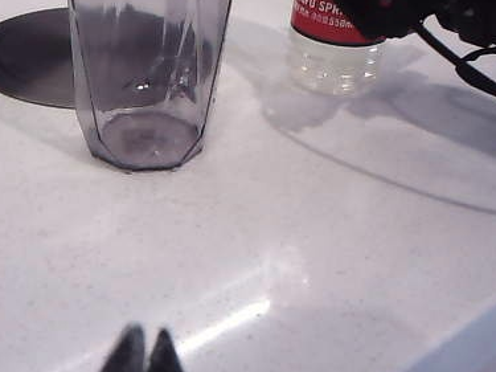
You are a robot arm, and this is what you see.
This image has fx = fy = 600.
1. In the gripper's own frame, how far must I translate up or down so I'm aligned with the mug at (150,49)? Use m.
down 0.028
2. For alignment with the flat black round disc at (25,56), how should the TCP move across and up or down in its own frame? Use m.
left 0.116 and down 0.086
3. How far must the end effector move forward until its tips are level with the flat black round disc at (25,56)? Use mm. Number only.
307
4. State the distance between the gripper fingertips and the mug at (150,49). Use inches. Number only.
7.4
